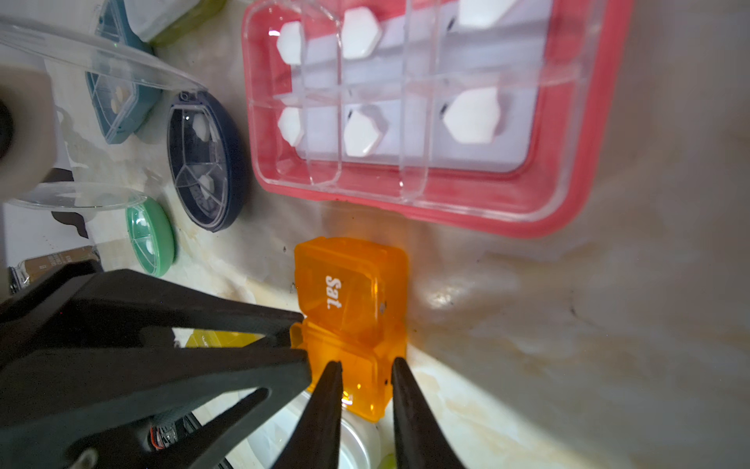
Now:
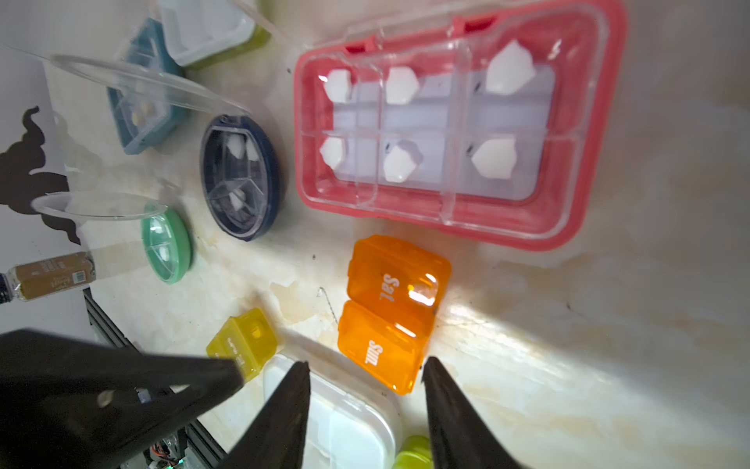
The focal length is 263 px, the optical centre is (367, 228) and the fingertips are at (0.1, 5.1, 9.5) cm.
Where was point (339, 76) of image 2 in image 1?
[291, 31]
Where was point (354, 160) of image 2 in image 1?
[313, 134]
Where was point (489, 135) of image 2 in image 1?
[464, 86]
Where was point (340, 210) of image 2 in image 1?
[298, 194]
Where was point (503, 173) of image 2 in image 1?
[482, 135]
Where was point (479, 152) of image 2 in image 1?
[452, 110]
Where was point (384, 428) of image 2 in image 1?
[358, 447]
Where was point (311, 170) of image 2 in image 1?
[271, 149]
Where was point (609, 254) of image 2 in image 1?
[623, 243]
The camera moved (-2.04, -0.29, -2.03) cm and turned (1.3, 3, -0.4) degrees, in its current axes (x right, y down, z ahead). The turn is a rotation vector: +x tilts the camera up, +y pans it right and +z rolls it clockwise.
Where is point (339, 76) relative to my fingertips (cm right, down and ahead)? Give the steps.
In image 1: (291, 31)
Lens distortion: small
With the camera's turn undone = (291, 31) rotated by (-1.3, -3, 0.4) degrees = (279, 36)
Parallax in x = 279 - 339 = -60 px
Pixels from centre = 279 - 367 = -88 px
Depth = (focal length * move right - pixels from centre * move ahead) / parallax = (263 * (-2.04) - (-88) * (-2.03)) / (-60) = (-536.52 - 178.64) / (-60) = -715.16 / (-60) = 11.9 cm
Right of the camera ~ -1.2 cm
Down from the camera ~ -6.4 cm
Offset = (right, down, depth) - fingertips = (-1.2, -6.4, 11.9) - (0.1, 5.1, 9.5) = (-1.3, -11.5, 2.4) cm
Between the fingers? no
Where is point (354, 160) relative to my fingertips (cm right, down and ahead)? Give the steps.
In image 1: (313, 134)
Lens distortion: small
With the camera's turn undone = (313, 134) rotated by (-1.3, -3, 0.4) degrees = (300, 139)
Parallax in x = 300 - 354 = -54 px
Pixels from centre = 300 - 367 = -67 px
Depth = (focal length * move right - pixels from centre * move ahead) / parallax = (263 * (-2.04) - (-67) * (-2.03)) / (-54) = (-536.52 - 136.01) / (-54) = -672.53 / (-54) = 12.5 cm
Right of the camera ~ -0.6 cm
Down from the camera ~ -3.0 cm
Offset = (right, down, depth) - fingertips = (-0.6, -3.0, 12.5) - (0.1, 5.1, 9.5) = (-0.7, -8.1, 3.0) cm
Between the fingers? no
